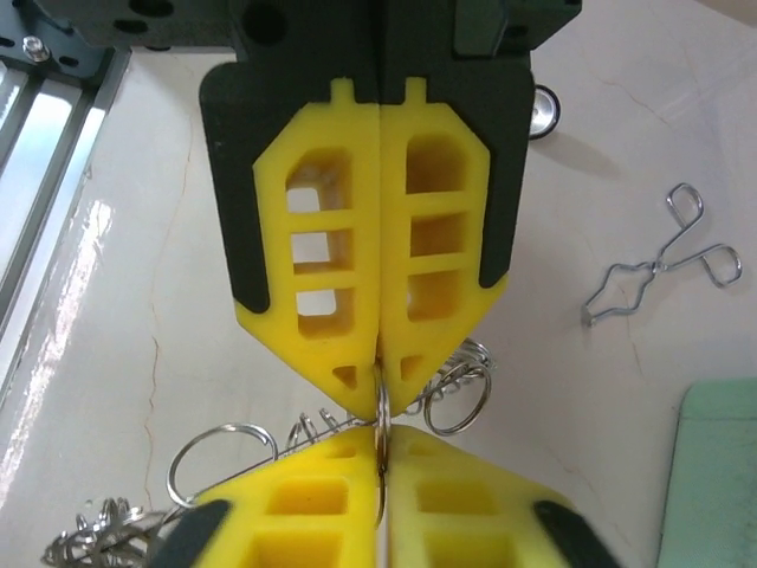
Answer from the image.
how far is the pale green zip case located at (716,473) in front of gripper along the direction its pointing
(in inches)
Answer: 6.1 inches
I need to line up with the pale green zip case located at (716,473). How far sideways in inches?
Answer: right: 9.0 inches
For the tool to point directly at the pale green zip case located at (716,473), does it move up or down in the camera picture?
Answer: down
